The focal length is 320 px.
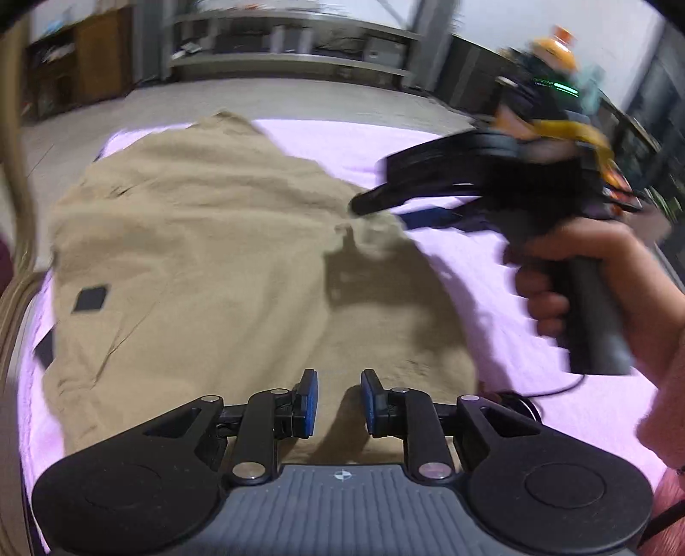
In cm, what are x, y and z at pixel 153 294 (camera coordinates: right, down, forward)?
(-13.5, -0.7, 19.7)

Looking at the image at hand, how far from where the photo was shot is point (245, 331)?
0.634ft

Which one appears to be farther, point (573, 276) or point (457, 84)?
point (457, 84)

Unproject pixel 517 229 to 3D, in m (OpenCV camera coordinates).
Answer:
(0.099, -0.043, 0.161)

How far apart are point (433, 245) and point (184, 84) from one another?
2055 millimetres

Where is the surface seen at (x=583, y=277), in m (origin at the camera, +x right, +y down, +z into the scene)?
(0.121, -0.013, 0.128)

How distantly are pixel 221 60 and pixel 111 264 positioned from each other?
1.992 meters

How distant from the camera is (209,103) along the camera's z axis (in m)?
1.283

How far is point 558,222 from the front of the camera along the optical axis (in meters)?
0.138

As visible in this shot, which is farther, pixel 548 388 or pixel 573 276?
pixel 548 388

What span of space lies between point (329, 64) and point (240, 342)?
7.607 ft

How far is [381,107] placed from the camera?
1.596 m

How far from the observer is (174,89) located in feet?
4.530

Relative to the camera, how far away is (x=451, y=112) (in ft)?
6.232

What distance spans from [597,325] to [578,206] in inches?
2.57

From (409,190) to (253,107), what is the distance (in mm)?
1507

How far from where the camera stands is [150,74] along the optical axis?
1326mm

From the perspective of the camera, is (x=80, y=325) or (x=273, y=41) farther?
(x=273, y=41)

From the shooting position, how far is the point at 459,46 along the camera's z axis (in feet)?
5.169

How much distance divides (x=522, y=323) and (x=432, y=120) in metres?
1.834

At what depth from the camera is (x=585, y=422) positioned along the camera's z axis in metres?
0.220

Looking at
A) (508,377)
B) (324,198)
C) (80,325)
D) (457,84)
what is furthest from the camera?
(457,84)

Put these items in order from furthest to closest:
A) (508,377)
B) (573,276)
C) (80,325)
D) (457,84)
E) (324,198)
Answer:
(457,84)
(324,198)
(508,377)
(80,325)
(573,276)
